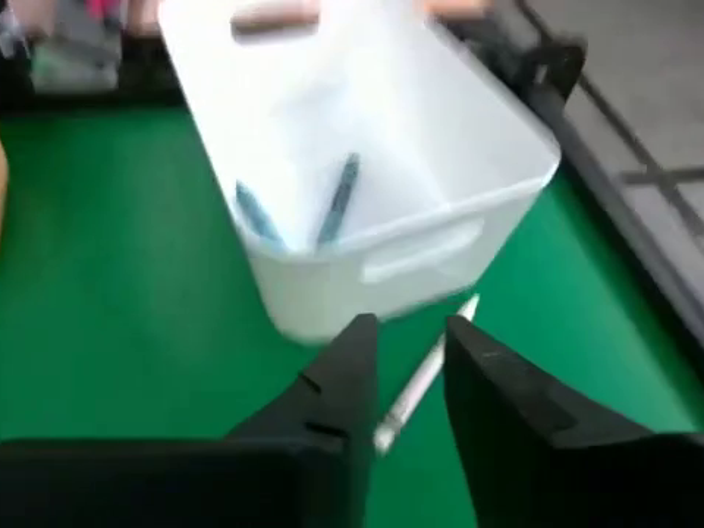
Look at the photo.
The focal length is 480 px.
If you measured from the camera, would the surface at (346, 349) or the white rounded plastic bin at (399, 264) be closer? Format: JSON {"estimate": "surface at (346, 349)"}
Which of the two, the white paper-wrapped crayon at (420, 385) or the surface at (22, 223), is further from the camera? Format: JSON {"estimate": "surface at (22, 223)"}
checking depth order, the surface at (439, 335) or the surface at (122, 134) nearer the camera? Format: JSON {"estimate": "surface at (439, 335)"}
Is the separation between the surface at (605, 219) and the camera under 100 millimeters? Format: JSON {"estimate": false}
